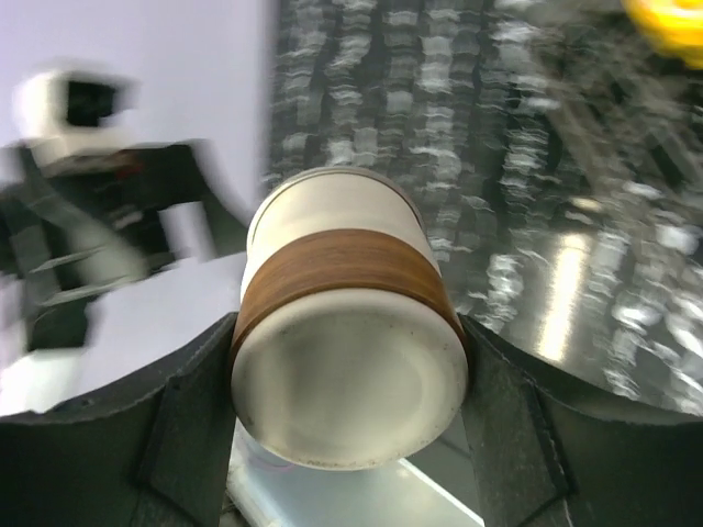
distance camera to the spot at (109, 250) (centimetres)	25
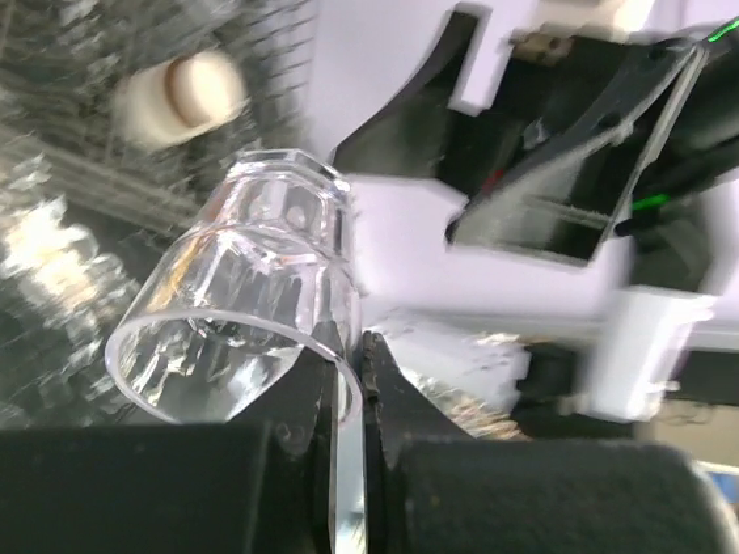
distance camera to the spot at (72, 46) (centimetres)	45
